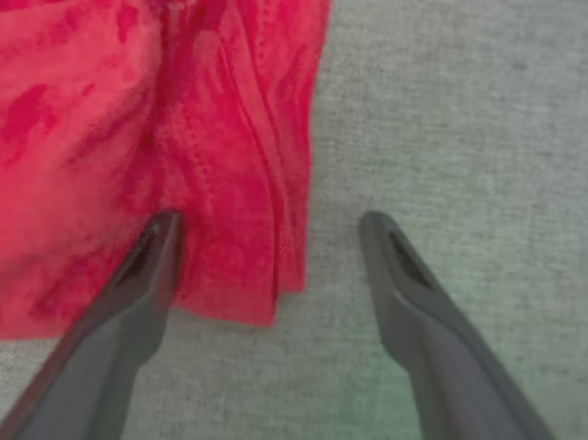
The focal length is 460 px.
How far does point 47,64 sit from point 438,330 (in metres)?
0.089

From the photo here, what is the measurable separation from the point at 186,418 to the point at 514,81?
0.347 feet

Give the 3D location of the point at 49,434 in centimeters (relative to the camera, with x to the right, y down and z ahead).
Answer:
(-3.2, 2.9, 6.0)

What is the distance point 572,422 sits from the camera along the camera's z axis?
4.47 inches

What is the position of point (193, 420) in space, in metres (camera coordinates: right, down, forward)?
(-0.022, 0.044, 0.101)

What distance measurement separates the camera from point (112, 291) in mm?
79

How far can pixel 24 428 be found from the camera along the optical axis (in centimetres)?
5.9

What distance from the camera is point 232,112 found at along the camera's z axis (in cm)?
9.3

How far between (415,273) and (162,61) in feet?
0.212

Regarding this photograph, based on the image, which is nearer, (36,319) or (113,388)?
(113,388)

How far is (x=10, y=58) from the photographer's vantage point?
0.282ft

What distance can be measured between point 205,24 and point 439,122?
5.5 cm

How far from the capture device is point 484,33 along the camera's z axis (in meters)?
0.105

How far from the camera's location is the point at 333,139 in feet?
0.331

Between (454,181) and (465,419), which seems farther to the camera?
(454,181)

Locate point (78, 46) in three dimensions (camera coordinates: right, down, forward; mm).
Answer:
(-43, -34, 86)

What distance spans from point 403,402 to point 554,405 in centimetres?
3.7

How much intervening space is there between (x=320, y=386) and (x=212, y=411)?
0.079 ft

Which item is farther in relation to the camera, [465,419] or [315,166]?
[315,166]

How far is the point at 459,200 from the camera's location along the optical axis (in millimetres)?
106

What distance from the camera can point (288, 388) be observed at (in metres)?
0.103
